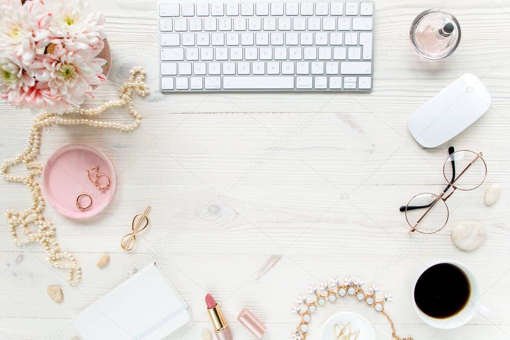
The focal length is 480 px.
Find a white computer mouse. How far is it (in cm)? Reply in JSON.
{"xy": [449, 111], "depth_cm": 61.1}
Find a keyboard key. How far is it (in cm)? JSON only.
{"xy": [258, 83], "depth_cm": 61.9}
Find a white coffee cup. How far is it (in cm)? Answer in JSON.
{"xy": [468, 307], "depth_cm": 61.3}
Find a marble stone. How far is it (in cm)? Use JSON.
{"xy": [468, 235], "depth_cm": 63.3}
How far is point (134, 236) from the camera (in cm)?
64.0
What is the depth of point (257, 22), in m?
0.613
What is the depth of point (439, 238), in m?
0.644
